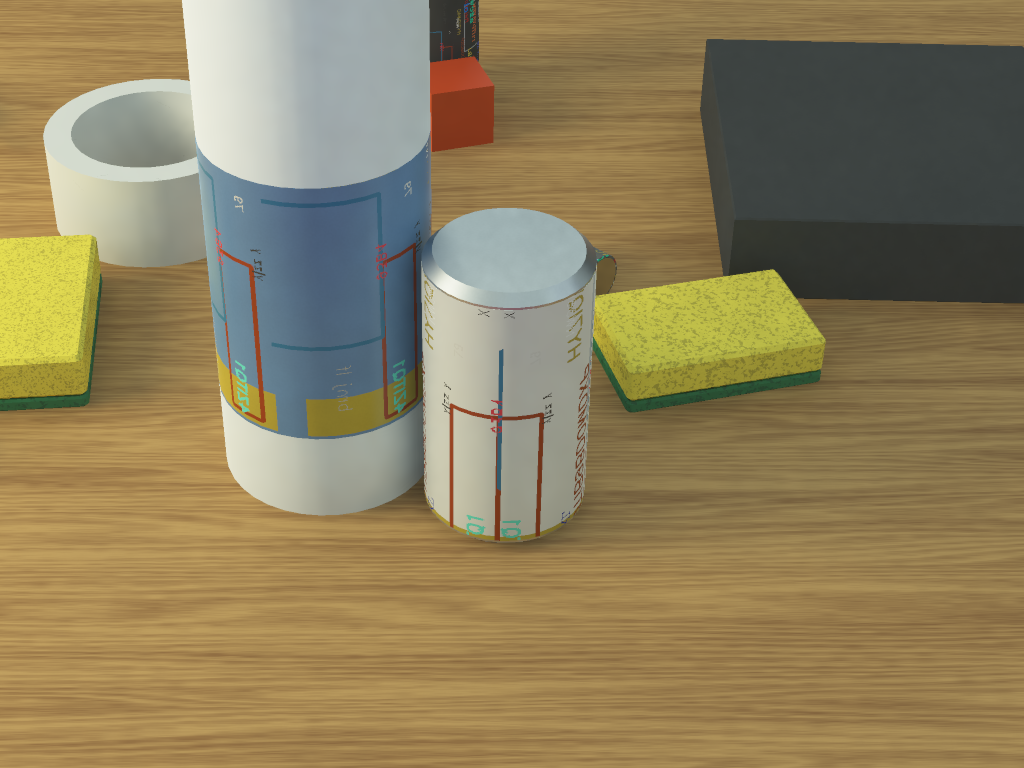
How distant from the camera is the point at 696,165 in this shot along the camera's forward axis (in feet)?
3.212

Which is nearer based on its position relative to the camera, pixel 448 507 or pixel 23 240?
pixel 448 507

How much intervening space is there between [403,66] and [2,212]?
1.174ft

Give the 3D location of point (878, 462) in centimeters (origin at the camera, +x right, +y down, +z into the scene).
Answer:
(15.6, 3.3, 78.4)

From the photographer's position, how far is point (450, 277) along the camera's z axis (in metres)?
0.672

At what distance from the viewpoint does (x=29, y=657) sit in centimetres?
68.4

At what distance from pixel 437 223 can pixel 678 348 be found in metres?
0.178

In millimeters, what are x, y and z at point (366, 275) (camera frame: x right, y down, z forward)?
(-54, -40, 685)

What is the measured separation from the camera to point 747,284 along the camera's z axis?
0.846 m

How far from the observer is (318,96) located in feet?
2.081

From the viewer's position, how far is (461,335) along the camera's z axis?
26.66 inches

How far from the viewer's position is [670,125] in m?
1.013

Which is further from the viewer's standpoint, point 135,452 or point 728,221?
point 728,221

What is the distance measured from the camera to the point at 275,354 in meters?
0.704

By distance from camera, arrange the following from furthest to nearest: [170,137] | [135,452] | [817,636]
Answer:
[170,137], [135,452], [817,636]

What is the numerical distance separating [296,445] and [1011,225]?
1.164 ft

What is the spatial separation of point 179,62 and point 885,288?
17.20 inches

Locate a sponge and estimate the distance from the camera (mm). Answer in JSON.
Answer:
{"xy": [705, 340], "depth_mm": 811}

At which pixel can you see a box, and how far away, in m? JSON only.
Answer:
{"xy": [869, 167], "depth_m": 0.892}
